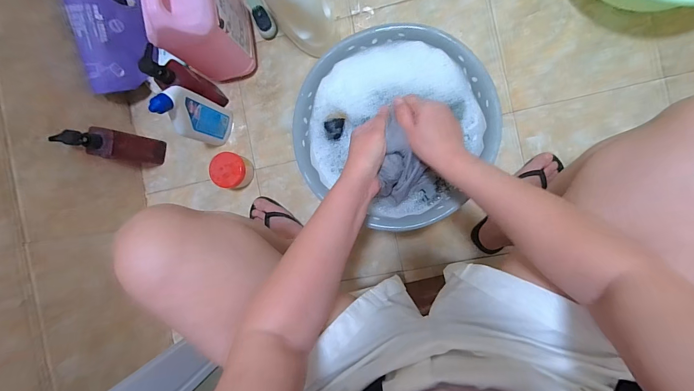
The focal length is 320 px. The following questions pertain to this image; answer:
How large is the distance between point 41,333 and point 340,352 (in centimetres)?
39.7

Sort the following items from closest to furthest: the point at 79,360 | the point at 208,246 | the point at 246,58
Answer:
the point at 208,246
the point at 79,360
the point at 246,58

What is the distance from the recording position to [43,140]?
498 millimetres

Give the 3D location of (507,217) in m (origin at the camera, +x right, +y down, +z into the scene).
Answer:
(0.167, 0.023, 0.335)

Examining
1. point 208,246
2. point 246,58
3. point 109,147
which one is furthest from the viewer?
point 246,58

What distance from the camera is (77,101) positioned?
1.874ft

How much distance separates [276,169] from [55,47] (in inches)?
16.53

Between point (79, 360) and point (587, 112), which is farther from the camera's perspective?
point (587, 112)

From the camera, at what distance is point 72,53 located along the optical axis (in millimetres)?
572

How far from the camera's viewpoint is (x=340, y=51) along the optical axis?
47.7 centimetres

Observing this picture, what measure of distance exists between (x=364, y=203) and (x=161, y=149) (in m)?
0.52

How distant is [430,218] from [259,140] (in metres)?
0.42

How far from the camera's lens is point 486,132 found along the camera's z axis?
1.491 feet

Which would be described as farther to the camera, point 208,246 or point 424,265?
point 424,265

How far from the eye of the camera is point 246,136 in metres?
0.69

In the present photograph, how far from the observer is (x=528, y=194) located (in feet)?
1.06

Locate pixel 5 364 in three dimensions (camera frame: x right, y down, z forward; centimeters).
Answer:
(-39.7, 19.6, 37.3)

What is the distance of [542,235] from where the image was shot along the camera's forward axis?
0.31m

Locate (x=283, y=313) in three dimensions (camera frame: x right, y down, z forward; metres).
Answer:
(-0.057, 0.106, 0.289)

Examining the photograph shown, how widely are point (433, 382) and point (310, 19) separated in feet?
1.84

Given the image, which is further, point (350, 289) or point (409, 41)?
point (350, 289)

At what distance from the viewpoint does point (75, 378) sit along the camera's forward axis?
17.61 inches

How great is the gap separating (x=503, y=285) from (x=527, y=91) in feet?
1.42
